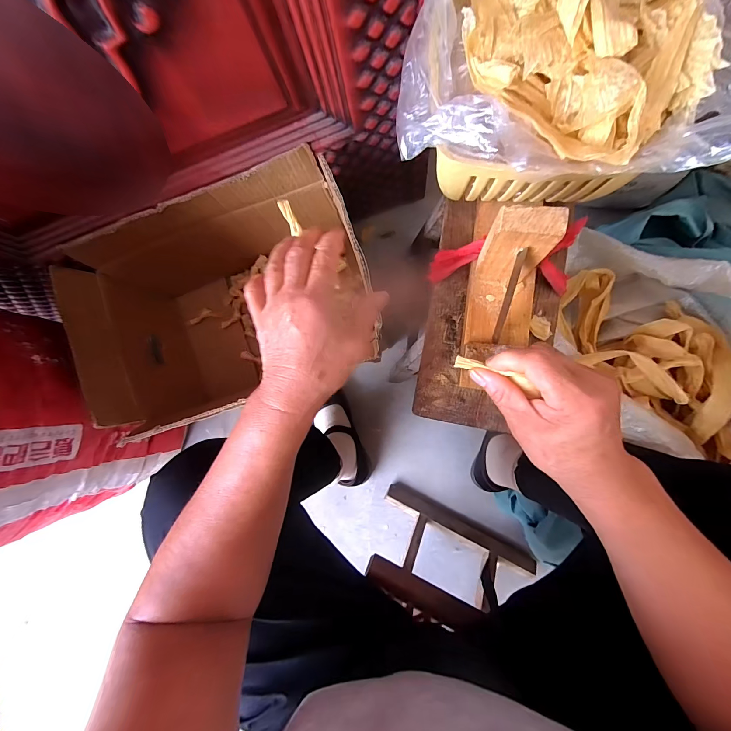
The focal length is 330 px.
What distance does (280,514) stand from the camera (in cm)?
27.8

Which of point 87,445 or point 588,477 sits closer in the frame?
point 588,477

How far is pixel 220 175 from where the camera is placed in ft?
1.498

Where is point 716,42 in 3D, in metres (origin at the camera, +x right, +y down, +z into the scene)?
(0.227, -0.209, 0.212)

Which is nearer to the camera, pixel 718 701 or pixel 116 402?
pixel 718 701

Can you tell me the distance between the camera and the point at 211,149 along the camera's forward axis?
426mm

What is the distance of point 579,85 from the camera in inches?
8.53

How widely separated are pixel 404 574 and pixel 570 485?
288 mm

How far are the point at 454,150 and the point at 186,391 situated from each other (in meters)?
0.653

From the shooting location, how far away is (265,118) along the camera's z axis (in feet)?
1.338

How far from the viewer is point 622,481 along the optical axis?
221mm

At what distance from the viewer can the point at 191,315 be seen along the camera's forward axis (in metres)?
0.774

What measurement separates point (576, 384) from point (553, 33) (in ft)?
0.770

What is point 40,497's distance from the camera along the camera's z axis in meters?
0.481

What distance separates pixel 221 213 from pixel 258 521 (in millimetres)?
490

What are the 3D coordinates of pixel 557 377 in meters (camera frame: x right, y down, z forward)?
(0.124, 0.007, 0.210)

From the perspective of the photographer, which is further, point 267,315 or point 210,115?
point 210,115

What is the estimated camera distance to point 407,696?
23.4cm

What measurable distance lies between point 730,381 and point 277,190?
2.125 ft

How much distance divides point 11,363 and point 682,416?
35.47 inches

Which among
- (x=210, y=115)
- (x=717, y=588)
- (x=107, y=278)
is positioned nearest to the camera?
(x=717, y=588)

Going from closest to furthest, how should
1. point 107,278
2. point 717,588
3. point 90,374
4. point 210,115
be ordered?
point 717,588, point 210,115, point 90,374, point 107,278

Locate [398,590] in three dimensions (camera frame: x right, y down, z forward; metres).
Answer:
(0.043, 0.289, 0.419)
